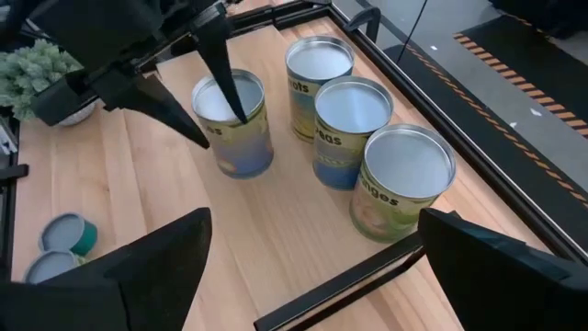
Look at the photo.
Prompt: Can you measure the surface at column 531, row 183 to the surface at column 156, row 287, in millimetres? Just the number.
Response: 1737

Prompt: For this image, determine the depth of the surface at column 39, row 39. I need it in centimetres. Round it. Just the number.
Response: 51

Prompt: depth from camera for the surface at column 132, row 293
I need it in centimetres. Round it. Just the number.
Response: 6

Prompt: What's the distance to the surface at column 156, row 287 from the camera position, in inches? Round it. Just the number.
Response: 3

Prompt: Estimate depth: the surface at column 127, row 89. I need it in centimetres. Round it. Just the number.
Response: 20

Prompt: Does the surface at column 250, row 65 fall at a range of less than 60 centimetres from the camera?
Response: Yes

